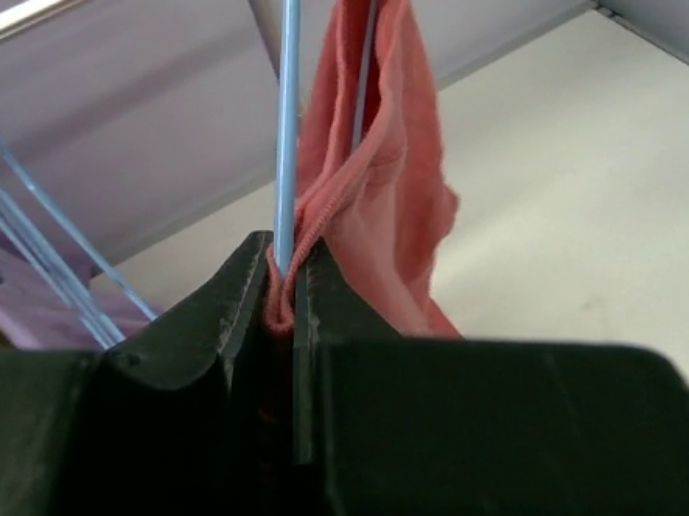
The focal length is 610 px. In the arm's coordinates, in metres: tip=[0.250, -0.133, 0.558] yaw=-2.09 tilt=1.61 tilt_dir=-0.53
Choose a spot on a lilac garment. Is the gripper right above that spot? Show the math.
Lilac garment: pixel (22, 305)
Going straight down, the gripper lands: below the picture
Gap right in the picture ≈ -0.249 m
Gap up in the picture ≈ 0.142 m
Picture right, in the arm's axes = (cos(yaw), sin(yaw)) = (cos(-2.09), sin(-2.09)) = (-0.496, -0.868)
Picture up, in the arm's axes = (-sin(yaw), cos(yaw)) = (0.868, -0.496)
Move = gap right × picture right + gap up × picture up = -0.249 × (-0.496, -0.868) + 0.142 × (0.868, -0.496) = (0.247, 0.146) m
Target = tip + move = (0.250, -0.133) + (0.247, 0.146) = (0.497, 0.013) m
Distance to move = √(0.247² + 0.146²) = 0.287 m
Lined up (within 0.02 m)? 0.287 ≥ 0.02, so no
